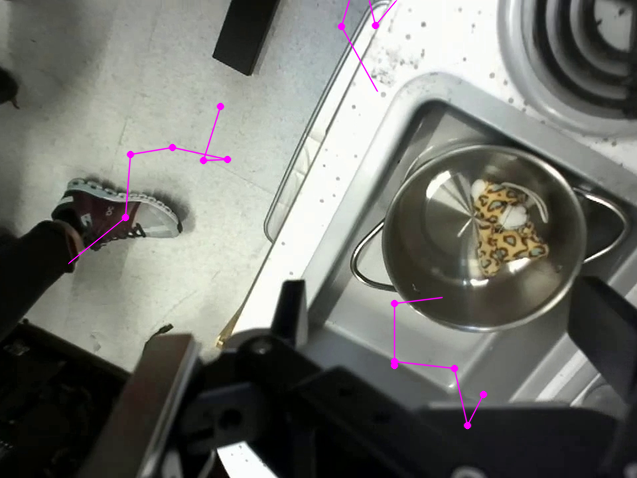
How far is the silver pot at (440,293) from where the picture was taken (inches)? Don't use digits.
thirteen inches

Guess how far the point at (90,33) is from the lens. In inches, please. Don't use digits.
thirty-seven inches

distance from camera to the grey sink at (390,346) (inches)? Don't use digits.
sixteen inches

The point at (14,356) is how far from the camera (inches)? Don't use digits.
forty-eight inches

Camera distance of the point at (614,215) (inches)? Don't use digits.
eleven inches

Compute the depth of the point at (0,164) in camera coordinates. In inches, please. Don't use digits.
forty-three inches

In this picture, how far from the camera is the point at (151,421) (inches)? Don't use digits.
three inches

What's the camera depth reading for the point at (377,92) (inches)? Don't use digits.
eleven inches

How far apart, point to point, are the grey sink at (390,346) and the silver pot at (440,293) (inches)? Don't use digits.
three inches

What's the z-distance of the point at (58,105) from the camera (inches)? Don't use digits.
forty inches

